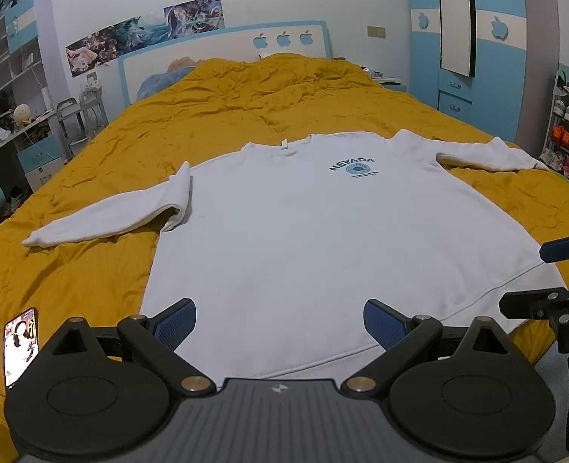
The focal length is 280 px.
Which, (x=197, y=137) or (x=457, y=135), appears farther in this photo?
(x=197, y=137)

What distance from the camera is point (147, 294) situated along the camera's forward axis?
0.295 metres

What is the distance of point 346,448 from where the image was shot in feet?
0.136

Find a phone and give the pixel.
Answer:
[20,345]

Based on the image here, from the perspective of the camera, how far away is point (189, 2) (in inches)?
58.02

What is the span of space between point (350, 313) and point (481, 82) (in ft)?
6.671

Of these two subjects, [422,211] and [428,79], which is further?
[428,79]

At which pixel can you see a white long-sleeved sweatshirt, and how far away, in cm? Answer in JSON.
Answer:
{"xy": [316, 239], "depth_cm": 36.0}

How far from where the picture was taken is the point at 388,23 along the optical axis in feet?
6.036

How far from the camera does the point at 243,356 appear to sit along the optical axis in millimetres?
227

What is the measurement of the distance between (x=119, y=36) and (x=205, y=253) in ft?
7.197

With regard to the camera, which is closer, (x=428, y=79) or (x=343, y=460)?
(x=343, y=460)

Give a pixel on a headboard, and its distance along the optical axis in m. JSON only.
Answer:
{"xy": [221, 47], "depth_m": 1.719}

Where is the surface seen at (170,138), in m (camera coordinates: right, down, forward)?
(-0.399, -0.330, 0.894)

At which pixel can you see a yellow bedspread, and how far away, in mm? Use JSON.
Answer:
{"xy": [240, 107], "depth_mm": 1141}

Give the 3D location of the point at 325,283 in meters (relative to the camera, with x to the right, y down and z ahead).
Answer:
(0.043, 0.055, 0.294)

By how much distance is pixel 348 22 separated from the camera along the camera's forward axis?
1.797m

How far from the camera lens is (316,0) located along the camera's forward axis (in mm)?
1648

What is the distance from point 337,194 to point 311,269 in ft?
0.623

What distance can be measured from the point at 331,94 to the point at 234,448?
1342 millimetres

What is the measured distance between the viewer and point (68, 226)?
0.462 m
